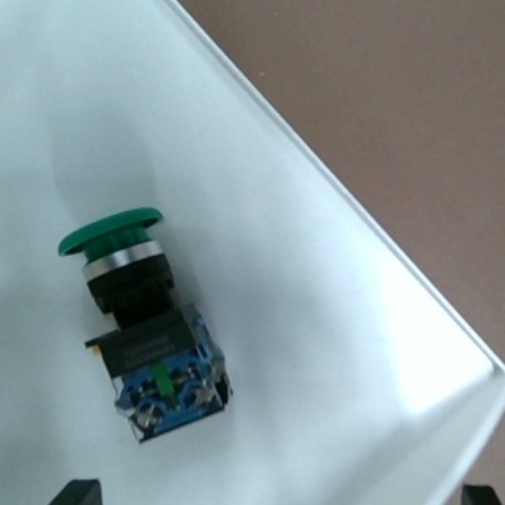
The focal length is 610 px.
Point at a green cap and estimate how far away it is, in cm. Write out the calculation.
Location: (104, 235)
Opposite edges: (59, 253), (161, 216)
Span in the image = √((161 - 59)² + (253 - 216)²) = 109 px
Physical span ≈ 3.8 cm
Distance = focal length · physical span / span in the image = 610 · 3.8 / 109 = 21.3 cm
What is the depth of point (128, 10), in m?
0.254
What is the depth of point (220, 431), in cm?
25.1
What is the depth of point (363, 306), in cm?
25.2
